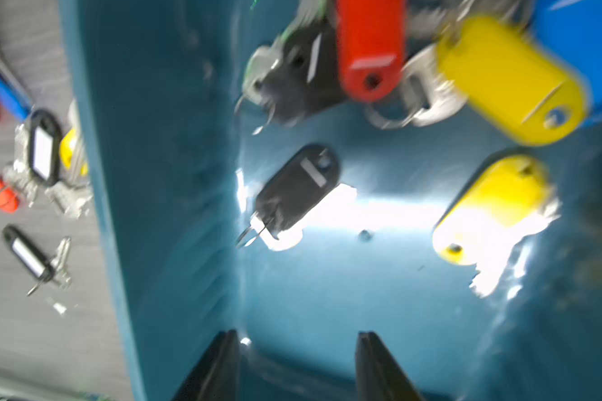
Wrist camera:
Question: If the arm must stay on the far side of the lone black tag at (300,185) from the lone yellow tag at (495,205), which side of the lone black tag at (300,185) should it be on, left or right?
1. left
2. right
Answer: 1.

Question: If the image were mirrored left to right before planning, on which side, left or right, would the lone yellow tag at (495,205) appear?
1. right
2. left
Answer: 2.

